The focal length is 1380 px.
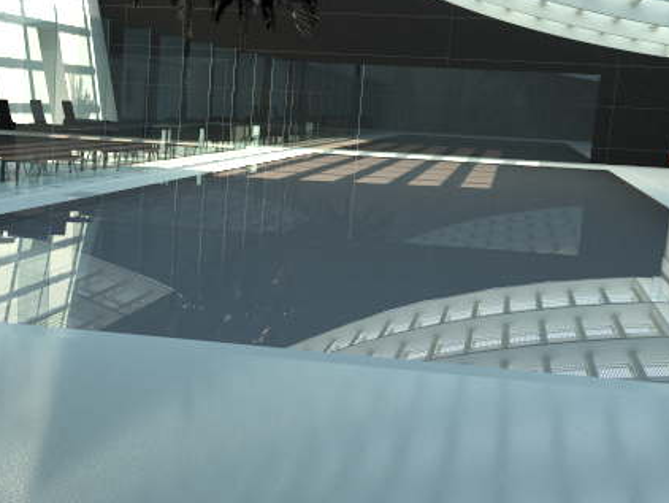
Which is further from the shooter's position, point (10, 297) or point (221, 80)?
point (221, 80)

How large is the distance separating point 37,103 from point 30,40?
959mm

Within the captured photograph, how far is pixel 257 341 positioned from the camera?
8.81 metres

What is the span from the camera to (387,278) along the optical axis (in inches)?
497

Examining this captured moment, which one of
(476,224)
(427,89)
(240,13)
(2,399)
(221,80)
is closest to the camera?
(2,399)

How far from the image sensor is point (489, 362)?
8672 millimetres

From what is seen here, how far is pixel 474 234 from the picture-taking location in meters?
17.8

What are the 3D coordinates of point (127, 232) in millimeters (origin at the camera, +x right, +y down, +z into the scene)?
(-2278, -217, 15275)

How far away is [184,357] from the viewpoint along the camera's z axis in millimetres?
7842

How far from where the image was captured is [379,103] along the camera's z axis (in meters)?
44.8

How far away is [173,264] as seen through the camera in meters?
12.6

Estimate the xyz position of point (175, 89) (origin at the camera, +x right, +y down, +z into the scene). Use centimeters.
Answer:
(-333, -334, 2928)

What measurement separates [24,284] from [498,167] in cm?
2990

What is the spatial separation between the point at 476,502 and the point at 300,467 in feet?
2.45

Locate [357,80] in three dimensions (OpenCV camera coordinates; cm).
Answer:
(63, -525, 4475)

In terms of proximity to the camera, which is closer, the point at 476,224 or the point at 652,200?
the point at 476,224

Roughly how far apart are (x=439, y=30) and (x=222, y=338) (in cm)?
3773

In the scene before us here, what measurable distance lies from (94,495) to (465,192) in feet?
72.1

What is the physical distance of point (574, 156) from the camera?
44211 mm

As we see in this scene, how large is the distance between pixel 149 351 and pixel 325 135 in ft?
122

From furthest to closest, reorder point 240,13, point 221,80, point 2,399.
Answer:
point 240,13
point 221,80
point 2,399

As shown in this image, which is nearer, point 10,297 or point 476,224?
point 10,297

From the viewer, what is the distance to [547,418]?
6.96 metres
